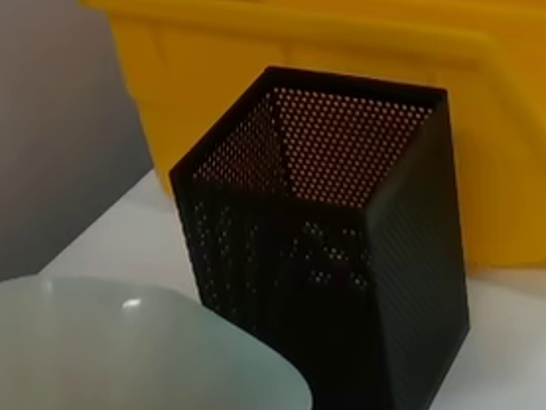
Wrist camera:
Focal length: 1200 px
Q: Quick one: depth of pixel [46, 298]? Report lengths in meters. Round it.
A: 0.44 meters
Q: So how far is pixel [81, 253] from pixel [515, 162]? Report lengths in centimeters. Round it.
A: 21 centimeters
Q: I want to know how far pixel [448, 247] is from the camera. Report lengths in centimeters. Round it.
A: 43 centimeters
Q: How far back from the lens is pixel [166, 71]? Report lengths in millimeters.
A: 499 millimeters
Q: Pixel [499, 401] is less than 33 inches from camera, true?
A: yes
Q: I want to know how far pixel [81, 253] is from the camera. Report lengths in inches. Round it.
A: 21 inches
